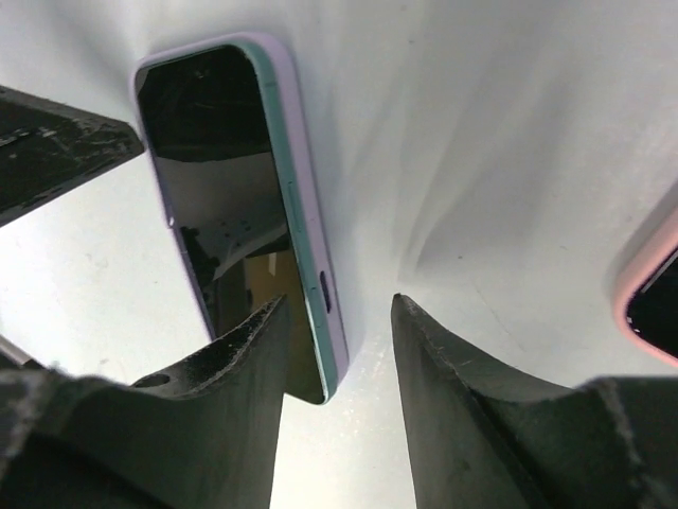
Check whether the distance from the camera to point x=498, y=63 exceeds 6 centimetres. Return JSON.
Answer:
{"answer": true}
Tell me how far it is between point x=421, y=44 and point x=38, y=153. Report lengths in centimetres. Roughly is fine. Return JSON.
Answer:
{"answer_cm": 14}
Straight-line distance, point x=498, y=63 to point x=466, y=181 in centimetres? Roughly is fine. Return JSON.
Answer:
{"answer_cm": 4}
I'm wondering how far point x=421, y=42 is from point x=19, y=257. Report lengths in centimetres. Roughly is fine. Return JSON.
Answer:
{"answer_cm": 31}
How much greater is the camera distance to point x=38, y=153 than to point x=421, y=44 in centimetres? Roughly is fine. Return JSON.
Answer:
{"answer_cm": 3}
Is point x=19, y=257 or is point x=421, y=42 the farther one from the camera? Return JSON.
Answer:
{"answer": "point x=19, y=257"}
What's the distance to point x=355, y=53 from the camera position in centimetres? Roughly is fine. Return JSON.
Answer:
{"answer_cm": 13}
